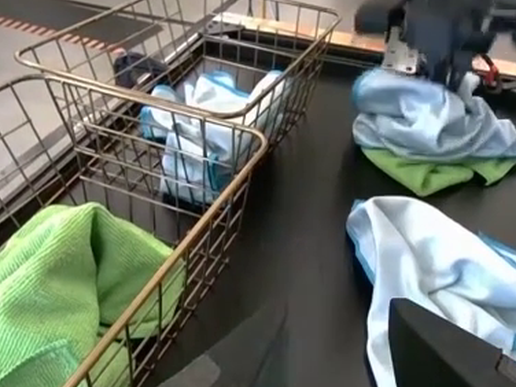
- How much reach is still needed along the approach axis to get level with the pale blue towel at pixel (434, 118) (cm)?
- 39.0 centimeters
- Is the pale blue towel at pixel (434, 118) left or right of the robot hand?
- Right
